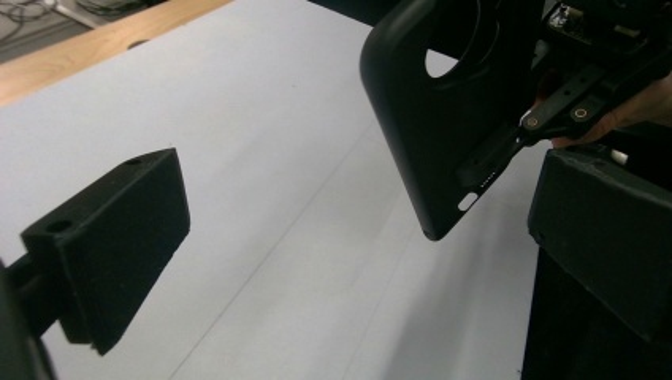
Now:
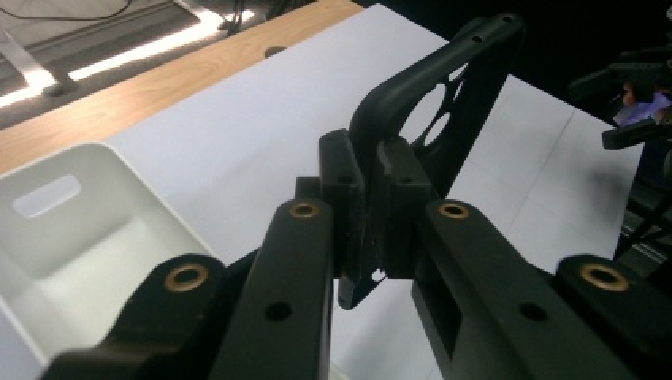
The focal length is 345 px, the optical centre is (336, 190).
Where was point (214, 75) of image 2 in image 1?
[57, 78]
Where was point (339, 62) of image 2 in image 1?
[218, 48]
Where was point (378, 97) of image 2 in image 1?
moved
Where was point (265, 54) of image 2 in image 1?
[127, 48]
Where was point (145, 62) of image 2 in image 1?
hidden
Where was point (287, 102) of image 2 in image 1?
[146, 98]
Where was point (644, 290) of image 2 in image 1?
on the gripper
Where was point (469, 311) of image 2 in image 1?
on the gripper
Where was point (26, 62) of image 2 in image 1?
out of view
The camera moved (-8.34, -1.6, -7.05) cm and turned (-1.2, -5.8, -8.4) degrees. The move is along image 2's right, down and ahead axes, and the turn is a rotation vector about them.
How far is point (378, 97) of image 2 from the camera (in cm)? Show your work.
Match in image 1: it moved, so can't triangulate
Depth: about 10.5 cm
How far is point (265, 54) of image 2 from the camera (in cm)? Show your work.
Match in image 1: (127, 48)
Lens distortion: small
With the camera's turn undone = (127, 48) rotated by (1.2, 5.8, 8.4) degrees = (192, 21)
Disparity in x = 192 - 265 = -73 px
Pixels from centre = 192 - 336 = -144 px
Depth = (focal length * move right - pixels from centre * move ahead) / disparity = (345 * (-8.34) - (-144) * (-7.05)) / (-73) = (-2877.3 - 1015.2) / (-73) = -3892.5 / (-73) = 53.3 cm
